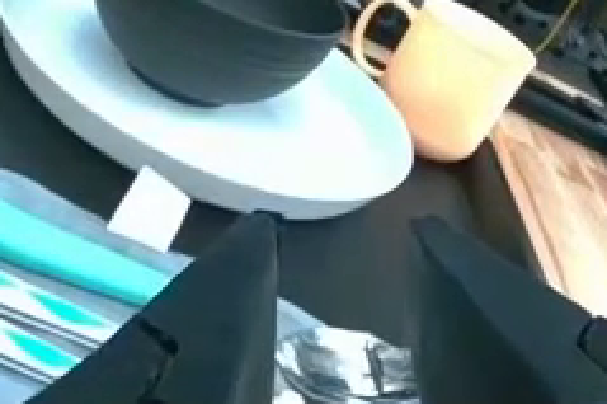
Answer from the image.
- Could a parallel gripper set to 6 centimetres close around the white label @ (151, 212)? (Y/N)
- Y
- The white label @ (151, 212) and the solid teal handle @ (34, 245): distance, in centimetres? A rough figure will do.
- 6 centimetres
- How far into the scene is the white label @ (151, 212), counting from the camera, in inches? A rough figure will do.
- 14 inches
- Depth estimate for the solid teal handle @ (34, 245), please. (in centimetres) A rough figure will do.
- 31 centimetres
